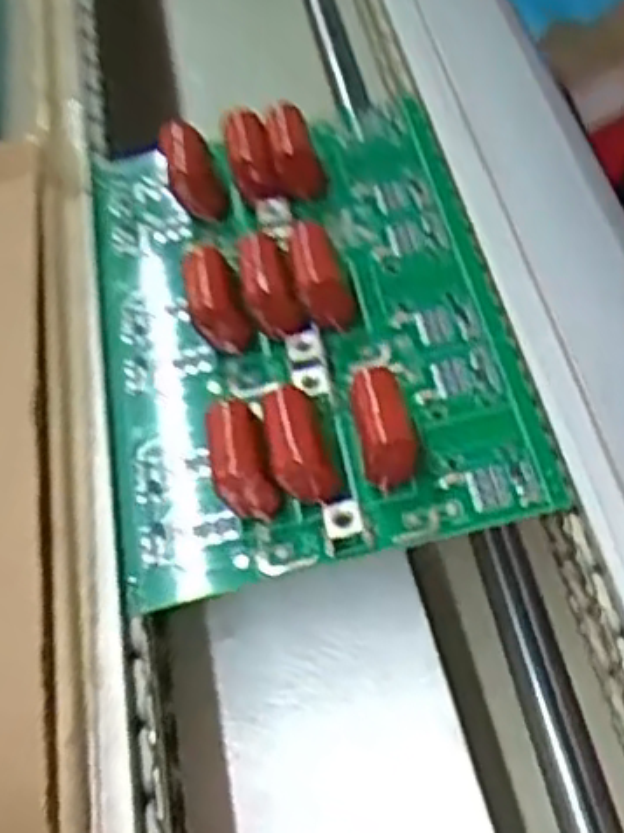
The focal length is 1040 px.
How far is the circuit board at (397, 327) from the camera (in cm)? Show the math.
Edge pixels: (117, 547), (554, 439)
Real size: about 14.2 cm
Size in pixels = sqrt((554 - 117)^2 + (547 - 439)^2) = 450 px
Distance = focal length * real size / size in pixels = 1040 * 14.2 / 450 = 32.8 cm
